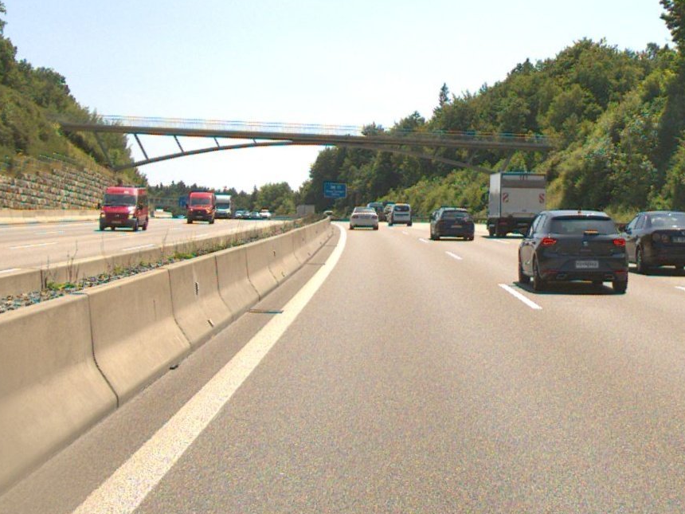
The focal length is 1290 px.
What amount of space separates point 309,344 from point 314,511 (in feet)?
24.9

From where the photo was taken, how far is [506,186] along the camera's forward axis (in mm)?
63701

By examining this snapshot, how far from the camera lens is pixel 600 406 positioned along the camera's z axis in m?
9.90

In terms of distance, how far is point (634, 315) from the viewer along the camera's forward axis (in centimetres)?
1802

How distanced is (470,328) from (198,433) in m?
7.67

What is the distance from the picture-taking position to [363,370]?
12.1 metres

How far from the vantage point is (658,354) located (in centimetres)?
1335

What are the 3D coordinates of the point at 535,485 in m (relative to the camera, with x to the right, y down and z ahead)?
(1.07, 1.20, 7.11)

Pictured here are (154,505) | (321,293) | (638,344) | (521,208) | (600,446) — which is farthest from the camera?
(521,208)

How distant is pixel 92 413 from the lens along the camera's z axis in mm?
8817

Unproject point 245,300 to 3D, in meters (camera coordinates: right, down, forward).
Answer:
(-1.34, 0.58, 18.11)

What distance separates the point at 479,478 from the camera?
7349 millimetres

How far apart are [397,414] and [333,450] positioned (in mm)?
1501

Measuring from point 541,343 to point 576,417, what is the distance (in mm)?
4948

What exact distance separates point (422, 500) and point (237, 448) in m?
1.92

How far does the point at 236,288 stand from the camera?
18142 millimetres

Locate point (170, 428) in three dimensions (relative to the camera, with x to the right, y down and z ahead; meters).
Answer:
(-1.16, 1.11, 8.89)

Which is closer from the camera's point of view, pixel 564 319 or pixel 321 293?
pixel 564 319

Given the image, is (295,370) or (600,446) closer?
(600,446)

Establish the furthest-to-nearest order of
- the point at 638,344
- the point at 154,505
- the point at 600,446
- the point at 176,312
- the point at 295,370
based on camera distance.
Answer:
1. the point at 638,344
2. the point at 176,312
3. the point at 295,370
4. the point at 600,446
5. the point at 154,505

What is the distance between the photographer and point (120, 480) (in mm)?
7284

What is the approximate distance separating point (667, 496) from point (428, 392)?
3961mm

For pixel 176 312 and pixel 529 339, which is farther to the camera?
pixel 529 339
